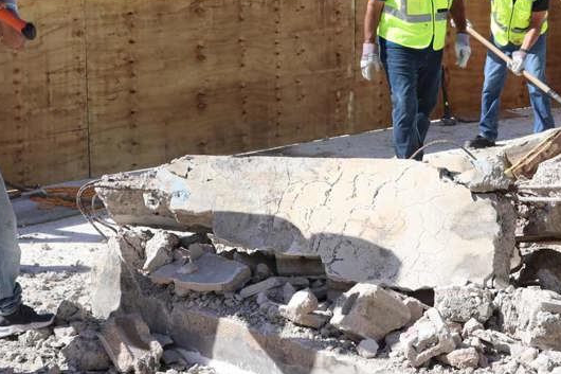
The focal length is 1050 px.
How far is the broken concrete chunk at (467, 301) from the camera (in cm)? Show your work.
Endpoints: (433, 305), (493, 302)
Physical size ≈ 23.3 cm
Size in the image = √((493 − 433)² + (305 − 302)²) = 60 px
Distance from the camera = focal length × physical size / size in the image = 1050 × 23.3 / 60 = 407.8 cm
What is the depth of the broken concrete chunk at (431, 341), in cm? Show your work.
Endpoints: (405, 363), (451, 322)
Physical size ≈ 22.9 cm
Size in the image = √((451 − 405)² + (363 − 322)²) = 62 px
Distance from the camera = focal length × physical size / size in the image = 1050 × 22.9 / 62 = 387.8 cm
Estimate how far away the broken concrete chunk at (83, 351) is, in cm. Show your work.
Endpoints: (62, 354), (107, 354)
Physical size ≈ 19.4 cm
Size in the image = 107 − 62 = 45 px
Distance from the camera = focal length × physical size / size in the image = 1050 × 19.4 / 45 = 452.7 cm
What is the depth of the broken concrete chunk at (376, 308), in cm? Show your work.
Endpoints: (329, 320), (412, 319)
Physical size ≈ 32.3 cm
Size in the image = √((412 − 329)² + (320 − 319)²) = 83 px
Distance from the camera = focal length × physical size / size in the image = 1050 × 32.3 / 83 = 408.6 cm
